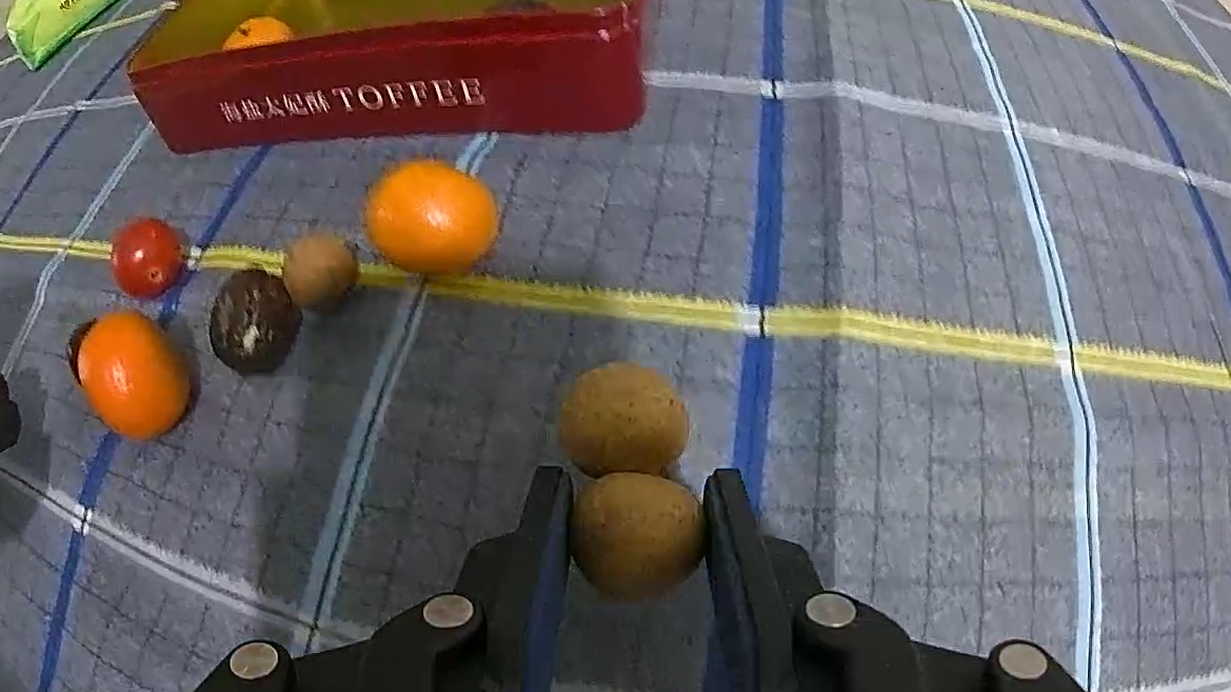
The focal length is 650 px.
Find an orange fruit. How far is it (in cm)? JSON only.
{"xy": [432, 219], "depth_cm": 17.9}
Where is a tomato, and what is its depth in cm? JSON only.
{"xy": [145, 257], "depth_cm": 18.7}
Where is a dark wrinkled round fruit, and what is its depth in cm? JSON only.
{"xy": [251, 328], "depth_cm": 16.6}
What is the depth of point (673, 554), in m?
0.107
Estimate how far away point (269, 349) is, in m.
0.171
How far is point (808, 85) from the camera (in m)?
0.244
